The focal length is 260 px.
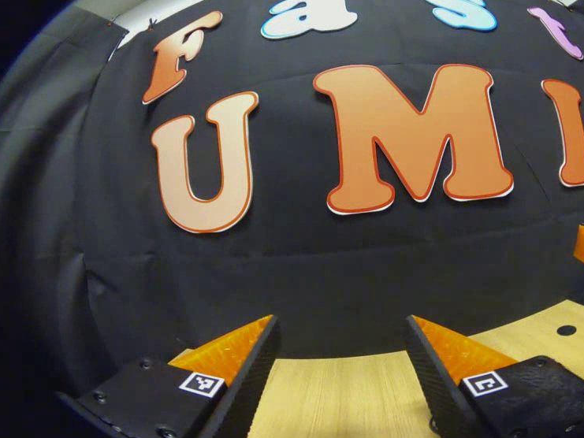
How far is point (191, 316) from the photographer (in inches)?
21.29

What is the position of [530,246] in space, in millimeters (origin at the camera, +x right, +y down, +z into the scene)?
(458, 69, 316)

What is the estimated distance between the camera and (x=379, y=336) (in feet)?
1.429

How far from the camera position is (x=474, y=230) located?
350mm

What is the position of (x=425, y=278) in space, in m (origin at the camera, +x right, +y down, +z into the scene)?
(0.236, 0.126, 0.391)

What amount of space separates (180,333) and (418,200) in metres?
0.675

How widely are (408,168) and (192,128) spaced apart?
1.423 ft

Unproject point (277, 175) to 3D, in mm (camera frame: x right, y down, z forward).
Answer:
(-26, -86, 430)

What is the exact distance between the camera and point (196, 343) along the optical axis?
0.558 metres

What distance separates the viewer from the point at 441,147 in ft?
1.108

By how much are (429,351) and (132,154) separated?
2.277 ft

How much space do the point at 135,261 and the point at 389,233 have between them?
62.1 cm

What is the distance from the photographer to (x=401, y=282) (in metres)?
0.404

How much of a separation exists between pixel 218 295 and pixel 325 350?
0.266 m

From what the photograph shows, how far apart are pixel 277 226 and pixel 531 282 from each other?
55.2 cm

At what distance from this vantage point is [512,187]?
31.2cm

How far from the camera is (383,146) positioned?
36.7 centimetres

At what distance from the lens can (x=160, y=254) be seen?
1.752 feet
